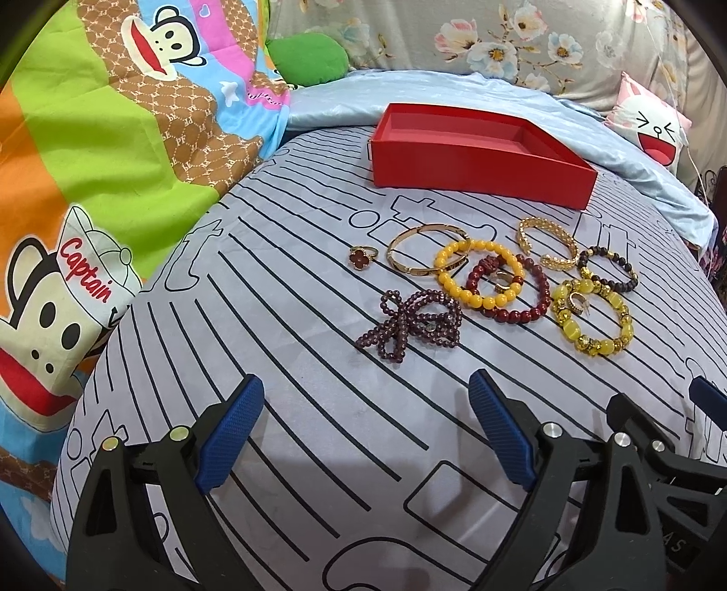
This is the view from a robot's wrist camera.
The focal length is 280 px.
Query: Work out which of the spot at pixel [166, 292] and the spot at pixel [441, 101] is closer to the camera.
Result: The spot at pixel [166, 292] is nearer.
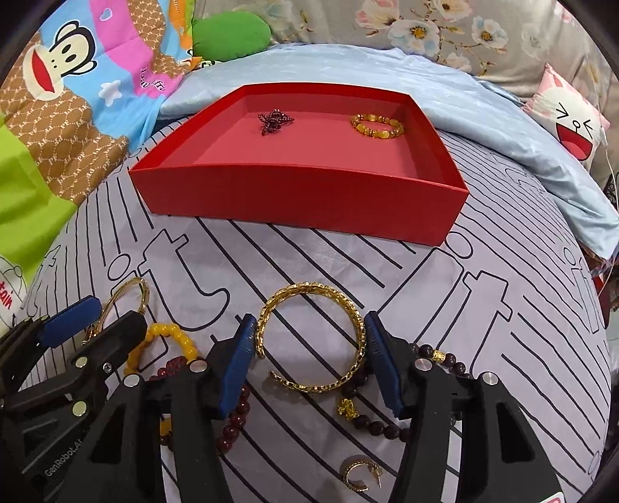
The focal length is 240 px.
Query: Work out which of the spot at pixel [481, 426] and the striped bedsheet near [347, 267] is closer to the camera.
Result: The spot at pixel [481, 426] is nearer.
